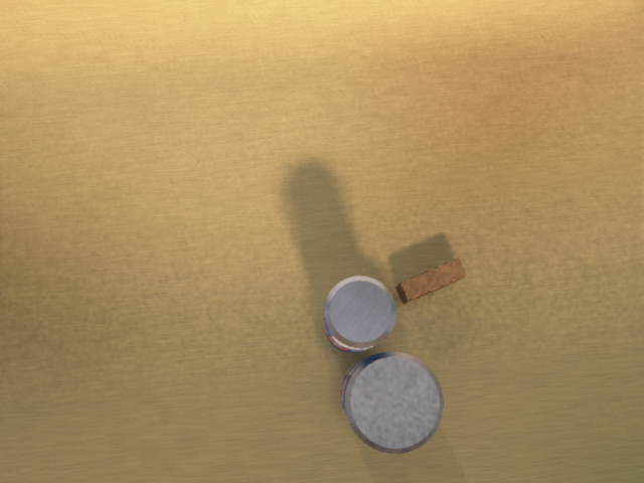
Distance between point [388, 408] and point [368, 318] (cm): 7 centimeters
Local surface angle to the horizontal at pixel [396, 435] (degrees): 0°
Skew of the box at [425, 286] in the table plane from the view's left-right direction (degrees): 23°
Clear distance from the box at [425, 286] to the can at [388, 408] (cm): 5 centimeters
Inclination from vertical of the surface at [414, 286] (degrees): 90°
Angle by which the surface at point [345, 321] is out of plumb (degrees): 90°
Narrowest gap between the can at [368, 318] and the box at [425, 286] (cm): 3 centimeters
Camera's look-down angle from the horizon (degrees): 78°
